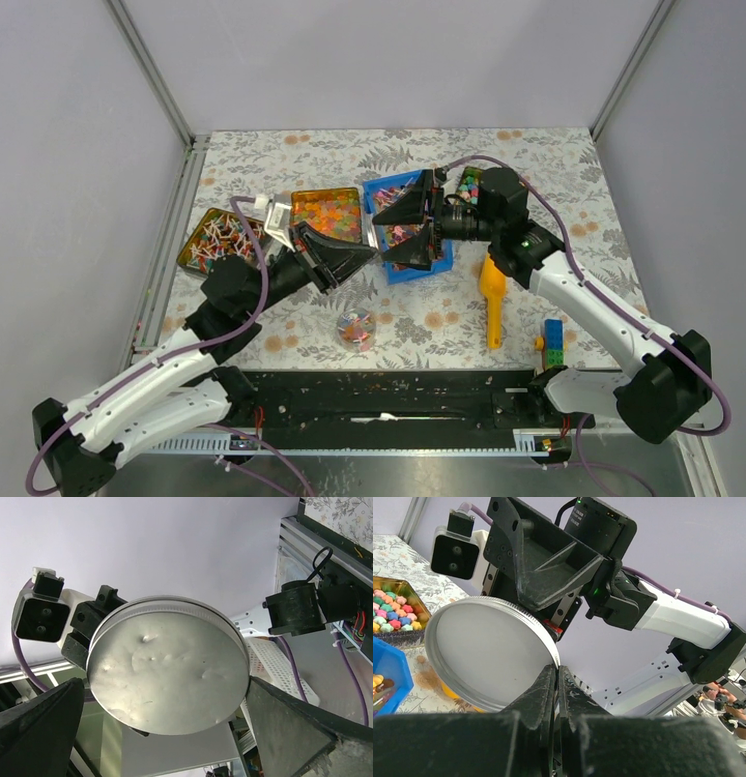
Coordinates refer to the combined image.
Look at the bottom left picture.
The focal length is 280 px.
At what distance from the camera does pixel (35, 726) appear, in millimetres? It's roughly 89 mm from the lens.
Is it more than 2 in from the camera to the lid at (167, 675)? Yes.
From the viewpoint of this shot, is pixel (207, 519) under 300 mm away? No.
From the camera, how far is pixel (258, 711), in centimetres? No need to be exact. It's roughly 13 cm from the lens.
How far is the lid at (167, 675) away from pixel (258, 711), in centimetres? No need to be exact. approx 4 cm
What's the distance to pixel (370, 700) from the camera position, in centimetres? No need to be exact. Around 52 cm.
